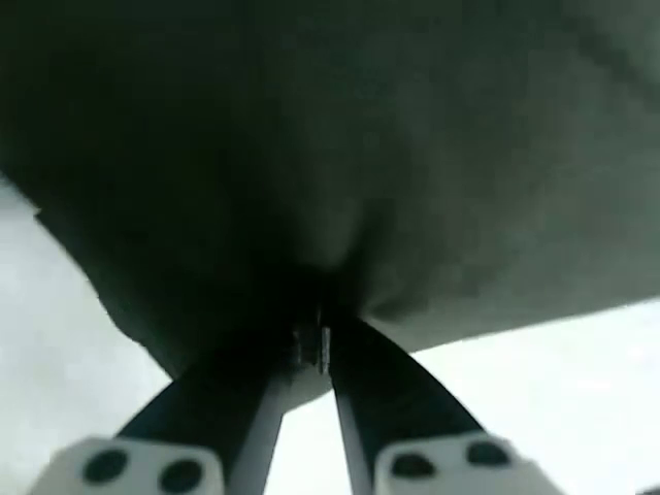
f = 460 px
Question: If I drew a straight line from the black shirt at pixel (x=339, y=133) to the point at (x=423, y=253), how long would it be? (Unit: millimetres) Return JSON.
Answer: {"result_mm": 41}

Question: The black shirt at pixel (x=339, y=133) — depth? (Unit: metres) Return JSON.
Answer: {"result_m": 0.118}

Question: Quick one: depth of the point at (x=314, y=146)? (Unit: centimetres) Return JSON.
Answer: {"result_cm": 12.0}

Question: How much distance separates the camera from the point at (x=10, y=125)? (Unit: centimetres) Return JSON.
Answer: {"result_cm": 12.2}

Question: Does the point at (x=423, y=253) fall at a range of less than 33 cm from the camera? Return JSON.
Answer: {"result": true}

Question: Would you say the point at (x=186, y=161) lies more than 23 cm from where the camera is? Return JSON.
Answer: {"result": false}

